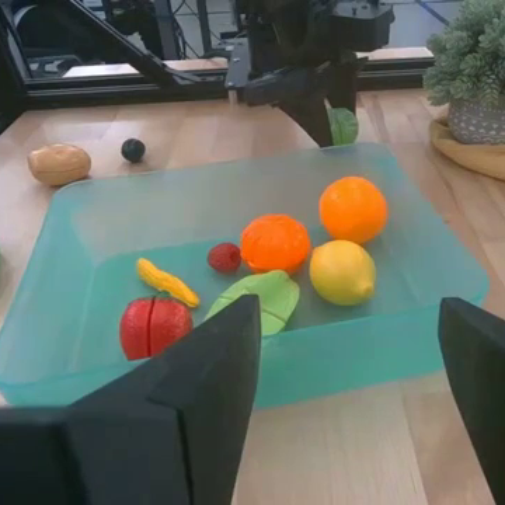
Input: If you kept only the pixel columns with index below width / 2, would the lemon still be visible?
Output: No.
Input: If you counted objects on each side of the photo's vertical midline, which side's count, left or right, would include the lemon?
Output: Right.
